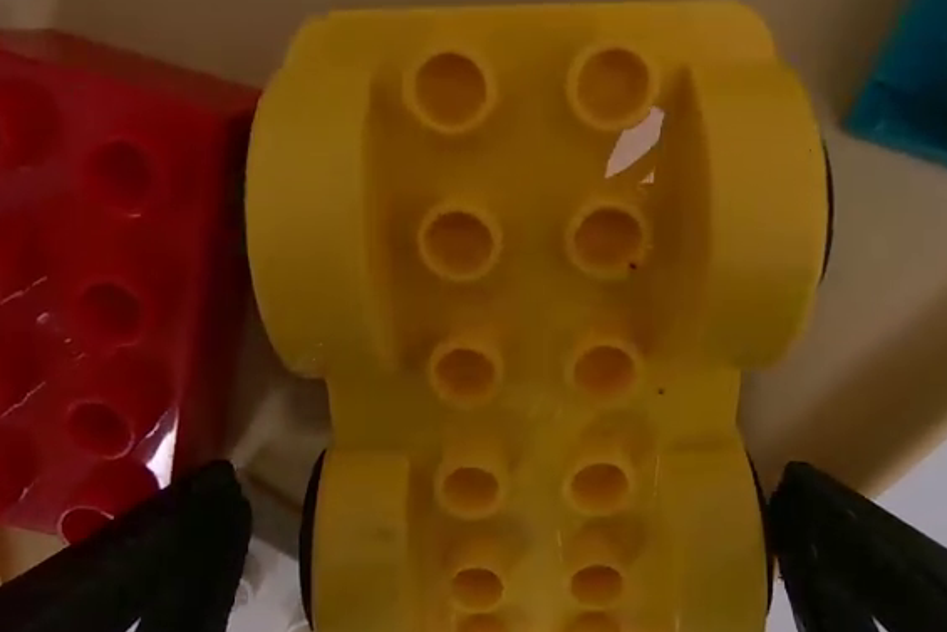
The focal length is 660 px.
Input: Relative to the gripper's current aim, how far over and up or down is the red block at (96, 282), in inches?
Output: 1.8 left, 1.5 up
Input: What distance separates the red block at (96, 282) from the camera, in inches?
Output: 2.9
